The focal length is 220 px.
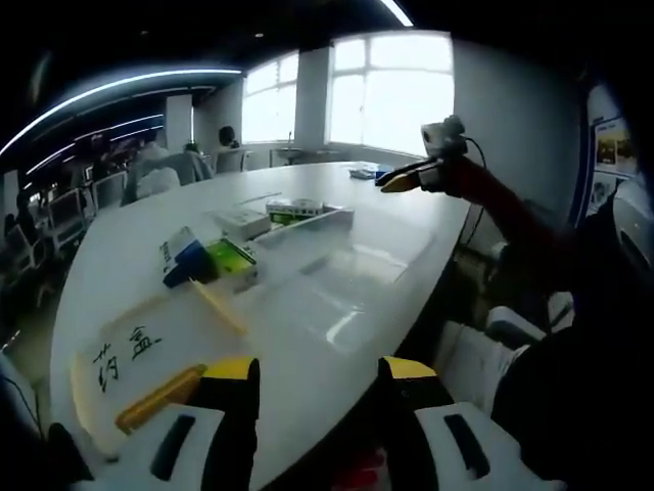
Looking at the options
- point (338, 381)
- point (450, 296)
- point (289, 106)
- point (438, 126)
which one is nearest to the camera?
point (338, 381)

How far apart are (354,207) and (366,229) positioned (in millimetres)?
170

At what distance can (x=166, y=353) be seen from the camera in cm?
16.3

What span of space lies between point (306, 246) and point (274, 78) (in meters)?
3.57

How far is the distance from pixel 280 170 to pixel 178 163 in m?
0.70

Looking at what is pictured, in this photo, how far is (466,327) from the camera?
0.40 m

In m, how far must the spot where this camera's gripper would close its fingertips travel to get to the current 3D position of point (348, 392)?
0.08

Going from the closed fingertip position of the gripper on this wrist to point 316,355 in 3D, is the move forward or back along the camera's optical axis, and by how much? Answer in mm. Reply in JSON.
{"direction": "forward", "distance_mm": 76}

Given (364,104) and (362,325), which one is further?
(364,104)

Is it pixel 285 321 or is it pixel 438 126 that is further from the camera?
pixel 438 126

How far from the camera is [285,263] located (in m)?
0.34

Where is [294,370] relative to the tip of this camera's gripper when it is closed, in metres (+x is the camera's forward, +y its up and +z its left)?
(0.059, -0.054, 0.026)

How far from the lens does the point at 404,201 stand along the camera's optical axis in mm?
751

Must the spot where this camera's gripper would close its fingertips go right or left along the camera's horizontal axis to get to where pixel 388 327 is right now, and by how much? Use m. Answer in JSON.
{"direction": "right", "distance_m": 0.077}

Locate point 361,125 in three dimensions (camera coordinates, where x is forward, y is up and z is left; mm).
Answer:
(2114, 1545, -419)

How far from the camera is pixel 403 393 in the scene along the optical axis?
7.3 centimetres

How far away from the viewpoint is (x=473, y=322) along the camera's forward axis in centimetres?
108.1

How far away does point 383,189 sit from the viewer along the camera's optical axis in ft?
1.07

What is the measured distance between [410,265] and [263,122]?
12.002 ft

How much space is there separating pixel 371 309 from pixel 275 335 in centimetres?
12.1

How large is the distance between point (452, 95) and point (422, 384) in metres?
2.38

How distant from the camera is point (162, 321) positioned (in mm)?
198

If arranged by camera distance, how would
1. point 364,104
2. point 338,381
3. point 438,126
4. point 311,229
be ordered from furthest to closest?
point 364,104, point 311,229, point 438,126, point 338,381

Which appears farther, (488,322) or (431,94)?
(431,94)

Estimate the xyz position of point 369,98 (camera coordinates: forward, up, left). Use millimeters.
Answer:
(1888, 1802, -500)

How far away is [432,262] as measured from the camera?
0.37 m

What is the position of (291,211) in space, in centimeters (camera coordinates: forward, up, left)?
(44.5, 10.2, 7.0)
